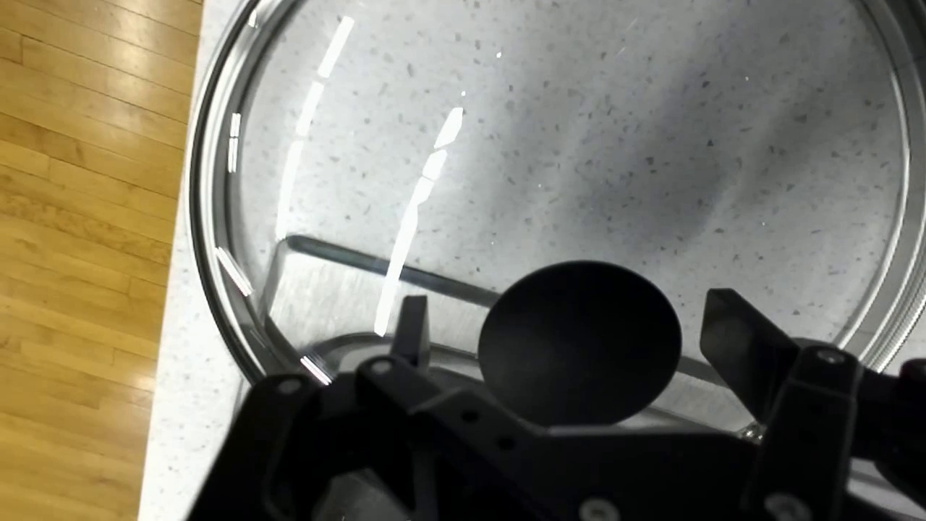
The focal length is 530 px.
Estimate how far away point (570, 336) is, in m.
0.149
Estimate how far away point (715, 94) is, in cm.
18.6
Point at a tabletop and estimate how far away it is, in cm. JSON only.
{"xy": [189, 420], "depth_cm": 26.6}
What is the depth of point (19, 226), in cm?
119.6
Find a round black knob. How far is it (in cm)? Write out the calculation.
Location: (579, 347)
Opposite edges: (478, 345), (681, 340)
Apparent size = √((681 − 478)² + (345 − 340)²) = 203 px
Real size ≈ 5.7 cm
Depth = focal length × real size ÷ apparent size = 530 × 5.7 ÷ 203 = 14.9 cm
